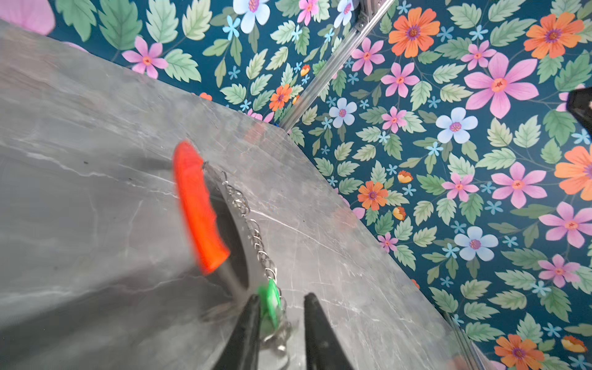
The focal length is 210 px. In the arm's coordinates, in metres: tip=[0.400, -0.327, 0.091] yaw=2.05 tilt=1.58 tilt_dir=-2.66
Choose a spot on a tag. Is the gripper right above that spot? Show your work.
Tag: at (269, 301)
Where the gripper would land: below the image
Offset right in the image ≈ -0.014 m
Offset up in the image ≈ -0.009 m (measured in the arm's xy plane; from this camera angle, the point appears above the landing spot)
Image right, in the arm's axes = (cos(yaw), sin(yaw)) = (cos(2.05), sin(2.05)) = (-0.461, 0.887)
Image up, in the arm's axes = (-sin(yaw), cos(yaw)) = (-0.887, -0.461)
Move = offset right × image right + offset up × image up = -0.014 × (-0.461, 0.887) + (-0.009) × (-0.887, -0.461) = (0.014, -0.008) m
New position = tip + move = (0.400, -0.327) + (0.014, -0.008) = (0.414, -0.335) m
Length of the move = √(0.014² + (-0.008)²) = 0.016 m
Lined up (within 0.02 m)? 0.016 < 0.02, so yes
